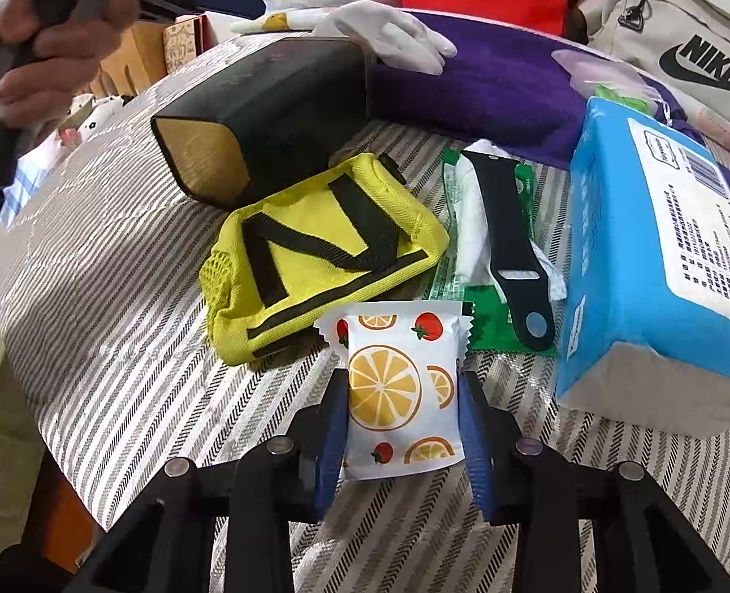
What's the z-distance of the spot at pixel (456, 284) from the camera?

0.137 meters

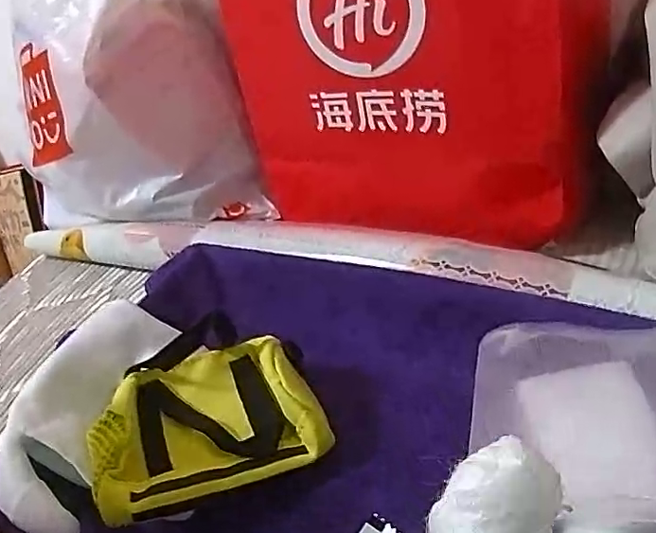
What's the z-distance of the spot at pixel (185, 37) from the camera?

0.417 meters

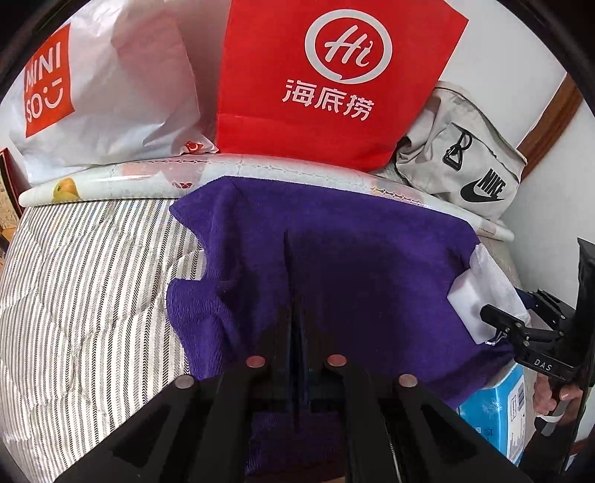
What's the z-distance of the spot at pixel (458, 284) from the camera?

0.211 meters

